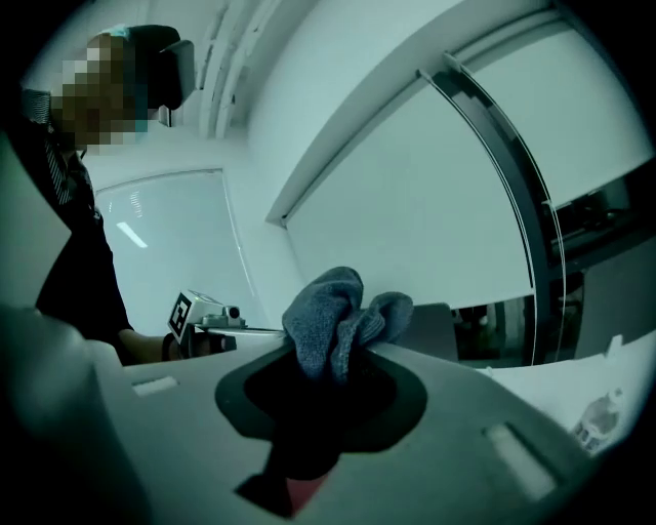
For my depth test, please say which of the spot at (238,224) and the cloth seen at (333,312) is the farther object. The spot at (238,224) is farther.
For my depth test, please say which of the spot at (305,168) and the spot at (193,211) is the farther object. The spot at (193,211) is farther.
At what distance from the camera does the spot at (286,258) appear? It's about 1231 mm away.
